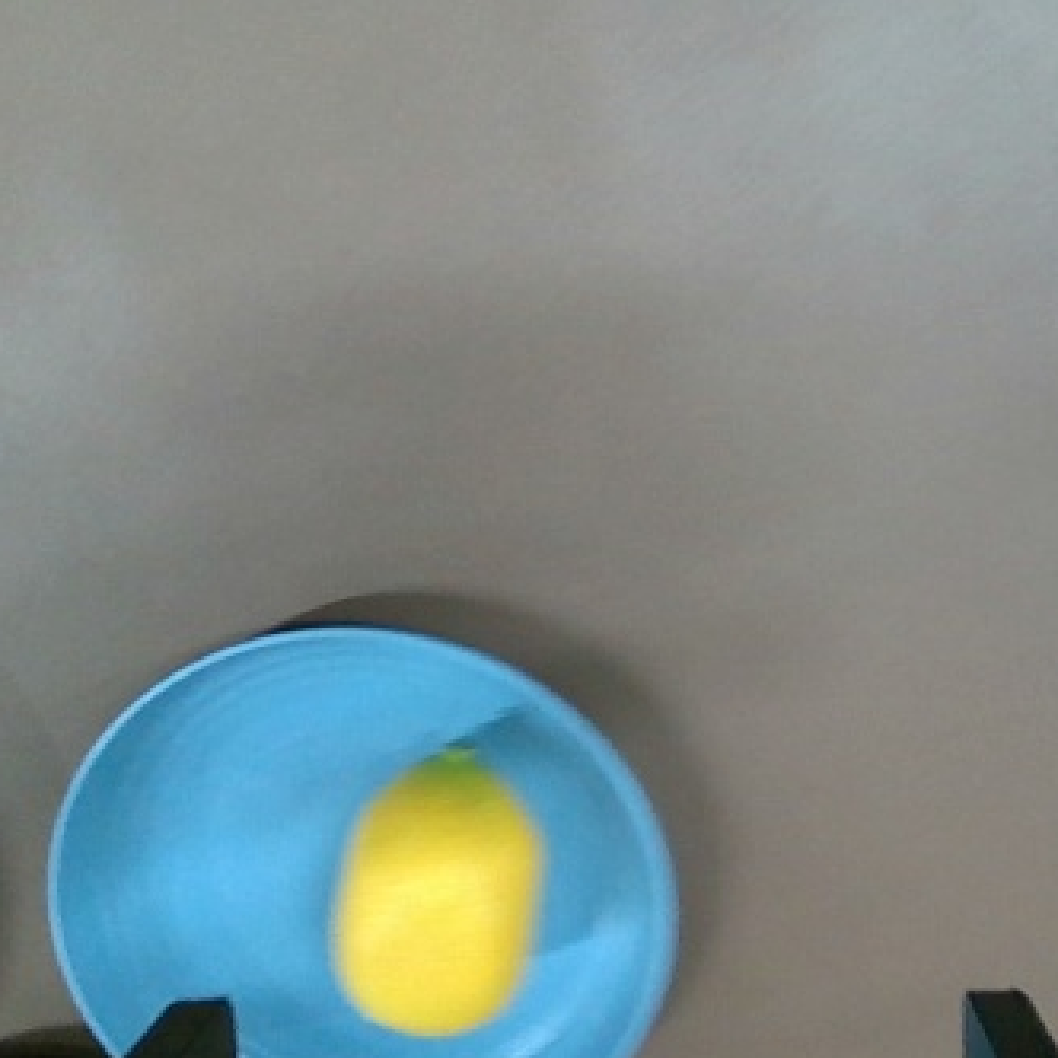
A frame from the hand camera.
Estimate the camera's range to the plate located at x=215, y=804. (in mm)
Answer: 404 millimeters
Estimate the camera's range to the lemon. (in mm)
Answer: 360 millimeters
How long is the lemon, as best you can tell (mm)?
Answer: 85 millimeters
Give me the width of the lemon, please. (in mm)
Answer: 59 millimeters
